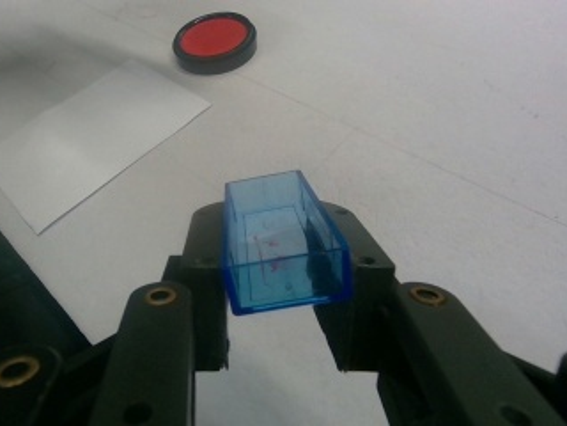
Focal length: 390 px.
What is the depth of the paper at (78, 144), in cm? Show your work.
Physical size: about 14.4 cm
Endpoints: (8, 196), (165, 80)
Size in the image = sqrt((165 - 8)^2 + (196 - 80)^2) = 195 px
Distance from the camera = focal length * physical size / size in the image = 390 * 14.4 / 195 = 28.8 cm
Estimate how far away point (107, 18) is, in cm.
38.0
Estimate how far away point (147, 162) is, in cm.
25.8
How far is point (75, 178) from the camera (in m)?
0.26
